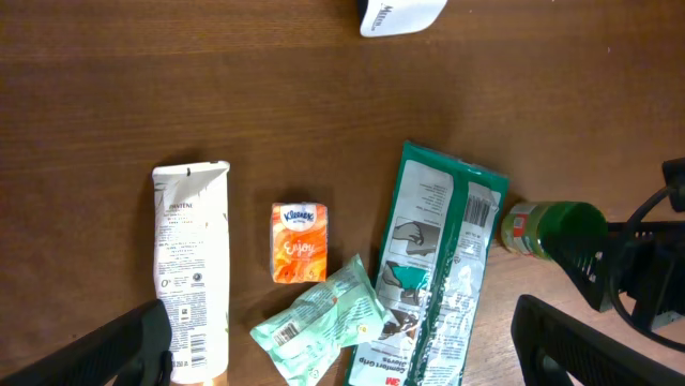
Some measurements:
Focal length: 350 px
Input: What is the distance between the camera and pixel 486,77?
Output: It's 42.6 cm away.
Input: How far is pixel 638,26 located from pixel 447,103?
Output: About 33.9 cm.
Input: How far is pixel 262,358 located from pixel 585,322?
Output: Estimated: 41.3 cm.
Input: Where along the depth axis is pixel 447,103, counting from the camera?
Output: Around 41.1 cm.
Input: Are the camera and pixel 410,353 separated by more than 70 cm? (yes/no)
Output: No
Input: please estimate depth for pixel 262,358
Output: 34.7 cm, roughly.
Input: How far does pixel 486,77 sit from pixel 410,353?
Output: Somewhere around 33.4 cm.
